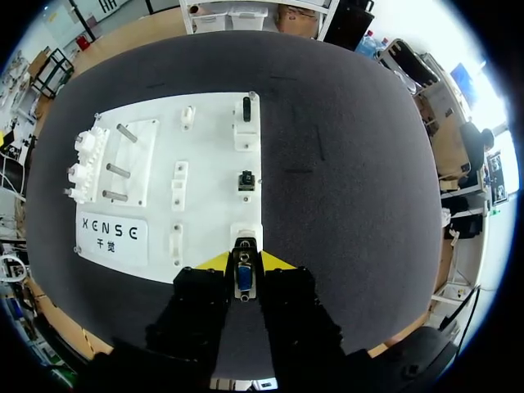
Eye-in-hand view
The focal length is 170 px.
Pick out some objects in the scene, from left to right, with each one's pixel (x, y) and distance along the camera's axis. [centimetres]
metal peg: [106, 194], 13.6 cm
metal peg: [110, 167], 14.0 cm
metal peg: [120, 128], 15.1 cm
white assembly board: [178, 181], 18.7 cm
black connector: [246, 180], 17.3 cm
black connector: [246, 102], 15.7 cm

